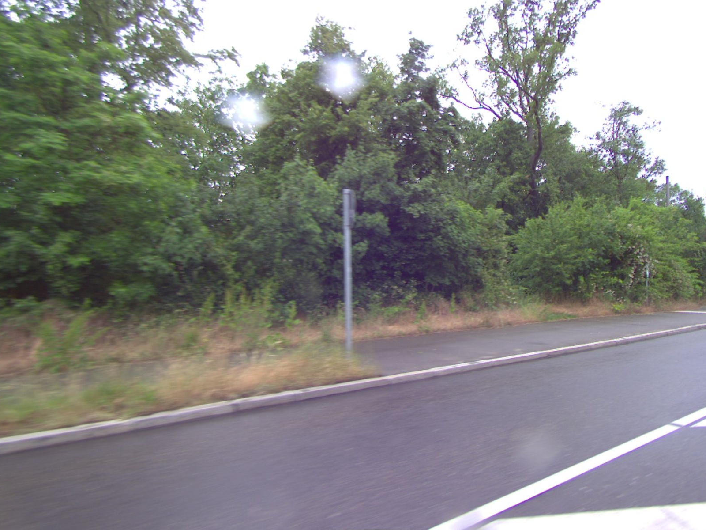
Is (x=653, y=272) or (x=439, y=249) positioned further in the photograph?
(x=653, y=272)

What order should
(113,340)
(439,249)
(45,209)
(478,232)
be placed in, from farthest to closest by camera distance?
(478,232)
(439,249)
(113,340)
(45,209)

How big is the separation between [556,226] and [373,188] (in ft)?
32.6

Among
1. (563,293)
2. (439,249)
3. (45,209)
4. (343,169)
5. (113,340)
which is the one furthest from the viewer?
(563,293)

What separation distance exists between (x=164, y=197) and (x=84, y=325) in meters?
3.23

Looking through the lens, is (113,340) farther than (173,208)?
No

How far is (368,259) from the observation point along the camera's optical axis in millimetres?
14311

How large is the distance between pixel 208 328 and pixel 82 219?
11.5 feet

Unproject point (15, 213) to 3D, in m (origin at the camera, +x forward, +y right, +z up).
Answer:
(9.82, -7.30, 1.07)

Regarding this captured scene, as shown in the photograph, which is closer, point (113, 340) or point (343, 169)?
point (113, 340)

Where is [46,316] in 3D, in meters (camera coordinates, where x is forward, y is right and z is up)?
(9.40, -6.37, -1.04)

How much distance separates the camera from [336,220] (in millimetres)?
12636

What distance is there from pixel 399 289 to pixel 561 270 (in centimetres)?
712

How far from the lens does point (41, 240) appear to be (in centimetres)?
1012

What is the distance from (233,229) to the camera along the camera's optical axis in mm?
11767

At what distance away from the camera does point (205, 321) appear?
1070 centimetres

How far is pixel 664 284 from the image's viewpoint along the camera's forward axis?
20.8 m

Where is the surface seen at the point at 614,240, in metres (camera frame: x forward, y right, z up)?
(17.83, 11.06, 1.01)

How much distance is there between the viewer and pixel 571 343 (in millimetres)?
9192

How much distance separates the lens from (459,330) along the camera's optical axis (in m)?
12.5

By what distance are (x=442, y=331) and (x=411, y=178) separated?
4.61m

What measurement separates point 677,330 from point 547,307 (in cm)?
411

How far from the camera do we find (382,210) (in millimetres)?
13914
